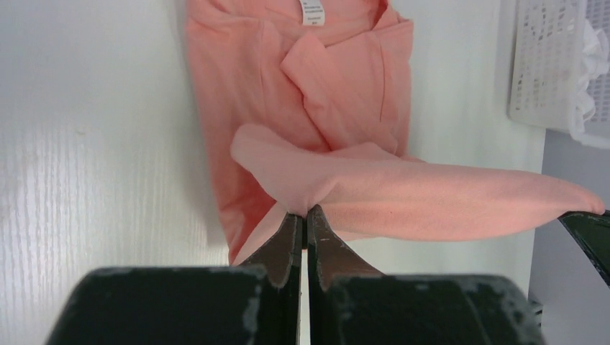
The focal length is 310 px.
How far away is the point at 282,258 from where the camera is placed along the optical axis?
0.084m

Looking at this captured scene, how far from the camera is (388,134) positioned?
37.2cm

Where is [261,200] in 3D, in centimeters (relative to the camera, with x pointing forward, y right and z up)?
(30.2, -4.7, -2.6)

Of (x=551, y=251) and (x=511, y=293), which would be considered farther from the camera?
(x=551, y=251)

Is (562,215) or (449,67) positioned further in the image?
(449,67)

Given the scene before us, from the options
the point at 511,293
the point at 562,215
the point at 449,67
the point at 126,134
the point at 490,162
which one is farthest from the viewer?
the point at 490,162

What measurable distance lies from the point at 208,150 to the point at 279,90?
0.090 m

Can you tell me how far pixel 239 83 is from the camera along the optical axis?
29.1 centimetres

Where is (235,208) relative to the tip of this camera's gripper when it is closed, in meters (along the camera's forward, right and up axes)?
(0.145, -0.068, -0.015)

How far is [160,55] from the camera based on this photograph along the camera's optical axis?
0.844 feet

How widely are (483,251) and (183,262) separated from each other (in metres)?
0.489

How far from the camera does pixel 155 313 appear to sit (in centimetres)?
3.1

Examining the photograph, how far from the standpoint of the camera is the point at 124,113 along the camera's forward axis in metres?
0.248

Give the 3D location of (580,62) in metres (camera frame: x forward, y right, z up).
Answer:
(0.441, 0.387, 0.159)

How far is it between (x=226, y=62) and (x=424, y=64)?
27.2 cm

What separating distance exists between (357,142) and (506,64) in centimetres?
36.3

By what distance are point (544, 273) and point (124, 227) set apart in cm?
80.1

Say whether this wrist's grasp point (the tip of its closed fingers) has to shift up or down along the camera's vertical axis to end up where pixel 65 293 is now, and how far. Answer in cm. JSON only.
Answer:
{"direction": "down", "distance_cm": 7.4}

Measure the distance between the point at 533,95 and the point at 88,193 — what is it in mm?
596

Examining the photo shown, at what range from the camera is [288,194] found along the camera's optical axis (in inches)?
5.24

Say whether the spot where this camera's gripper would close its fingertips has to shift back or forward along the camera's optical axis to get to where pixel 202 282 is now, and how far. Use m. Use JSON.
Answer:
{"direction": "back", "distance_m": 0.116}

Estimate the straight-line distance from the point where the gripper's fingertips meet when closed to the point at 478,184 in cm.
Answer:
10.3

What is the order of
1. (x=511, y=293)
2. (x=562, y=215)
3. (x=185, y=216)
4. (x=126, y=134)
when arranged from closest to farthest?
(x=511, y=293), (x=562, y=215), (x=126, y=134), (x=185, y=216)

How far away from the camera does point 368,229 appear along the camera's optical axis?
0.558ft

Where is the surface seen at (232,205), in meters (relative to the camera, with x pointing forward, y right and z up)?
(0.294, -0.073, -0.030)

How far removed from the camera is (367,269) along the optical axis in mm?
76

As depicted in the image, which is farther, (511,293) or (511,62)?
(511,62)
